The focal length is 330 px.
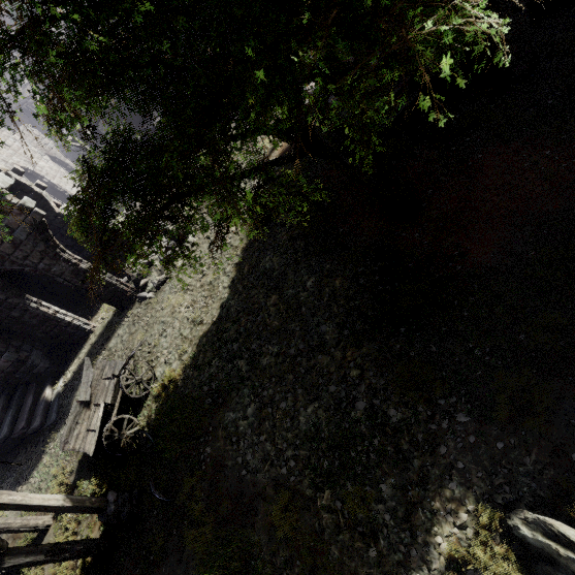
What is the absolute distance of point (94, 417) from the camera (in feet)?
36.1

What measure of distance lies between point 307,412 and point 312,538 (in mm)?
2436

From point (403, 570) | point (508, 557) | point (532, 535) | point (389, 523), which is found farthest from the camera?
point (389, 523)

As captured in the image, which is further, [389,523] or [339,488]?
[339,488]

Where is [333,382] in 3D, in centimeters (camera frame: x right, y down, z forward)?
(110, 228, 774)

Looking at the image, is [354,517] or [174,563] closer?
[354,517]

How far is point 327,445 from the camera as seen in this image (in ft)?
23.1

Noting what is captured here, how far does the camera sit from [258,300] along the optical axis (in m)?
10.6

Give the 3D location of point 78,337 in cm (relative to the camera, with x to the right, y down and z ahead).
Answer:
(-975, 237, 1539)

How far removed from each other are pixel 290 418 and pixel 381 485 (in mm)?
2549

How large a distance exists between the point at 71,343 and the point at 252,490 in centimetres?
1247

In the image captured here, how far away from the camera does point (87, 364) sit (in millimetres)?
11602

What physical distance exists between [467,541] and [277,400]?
4681mm

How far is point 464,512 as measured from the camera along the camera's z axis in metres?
5.24

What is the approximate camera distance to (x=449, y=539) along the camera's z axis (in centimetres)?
516

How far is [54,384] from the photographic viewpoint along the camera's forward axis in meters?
14.8

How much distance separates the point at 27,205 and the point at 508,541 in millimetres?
15218

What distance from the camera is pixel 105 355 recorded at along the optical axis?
13.8 m

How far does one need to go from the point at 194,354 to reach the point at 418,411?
727 centimetres

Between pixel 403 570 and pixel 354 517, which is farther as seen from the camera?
pixel 354 517

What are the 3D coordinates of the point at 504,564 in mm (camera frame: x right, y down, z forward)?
(3124, 4004, 4575)

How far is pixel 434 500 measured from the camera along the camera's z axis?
554 cm

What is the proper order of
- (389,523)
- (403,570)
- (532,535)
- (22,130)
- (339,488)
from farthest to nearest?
(22,130) > (339,488) > (389,523) > (403,570) > (532,535)
